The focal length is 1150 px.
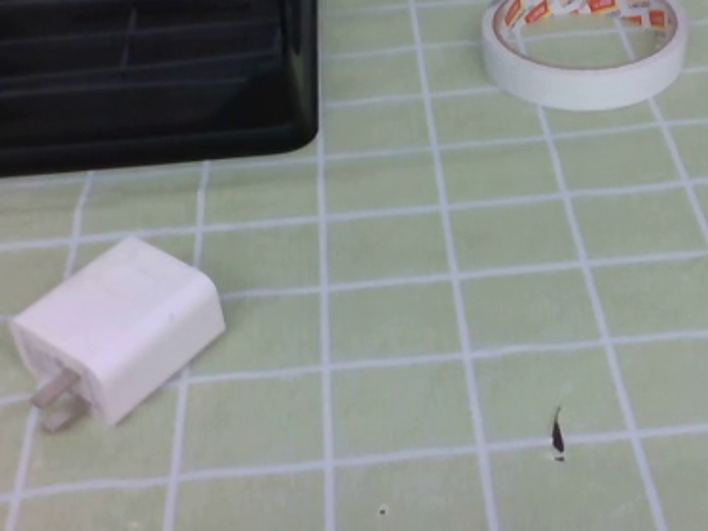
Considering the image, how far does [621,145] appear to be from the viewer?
0.475 metres

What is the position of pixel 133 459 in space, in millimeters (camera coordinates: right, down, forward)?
(-70, 62, 374)

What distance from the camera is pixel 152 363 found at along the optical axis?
384 millimetres

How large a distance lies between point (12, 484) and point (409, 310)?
0.143m

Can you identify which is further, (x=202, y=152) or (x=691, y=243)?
(x=202, y=152)

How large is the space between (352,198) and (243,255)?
0.170ft

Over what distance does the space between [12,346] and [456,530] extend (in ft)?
0.564

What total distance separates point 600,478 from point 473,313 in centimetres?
8.1

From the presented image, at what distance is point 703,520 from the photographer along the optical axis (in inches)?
13.49

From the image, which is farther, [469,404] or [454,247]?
[454,247]

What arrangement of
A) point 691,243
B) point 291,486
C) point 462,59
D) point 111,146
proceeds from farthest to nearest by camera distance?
point 462,59
point 111,146
point 691,243
point 291,486

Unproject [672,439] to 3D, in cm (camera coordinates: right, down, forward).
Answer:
(10.1, 5.5, 36.4)

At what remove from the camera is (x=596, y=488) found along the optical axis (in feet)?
1.159

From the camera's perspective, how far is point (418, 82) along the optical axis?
0.518m

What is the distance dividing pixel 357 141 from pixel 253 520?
7.47 inches

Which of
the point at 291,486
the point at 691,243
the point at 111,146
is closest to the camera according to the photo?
the point at 291,486

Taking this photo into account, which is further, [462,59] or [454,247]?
[462,59]

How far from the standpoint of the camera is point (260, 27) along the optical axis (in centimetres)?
48.7

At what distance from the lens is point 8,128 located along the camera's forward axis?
474 millimetres

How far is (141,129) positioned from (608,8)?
0.755 feet

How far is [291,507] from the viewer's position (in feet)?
1.170

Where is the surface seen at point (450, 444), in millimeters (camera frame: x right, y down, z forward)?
(31, 57, 369)

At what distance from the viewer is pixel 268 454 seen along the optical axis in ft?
1.220
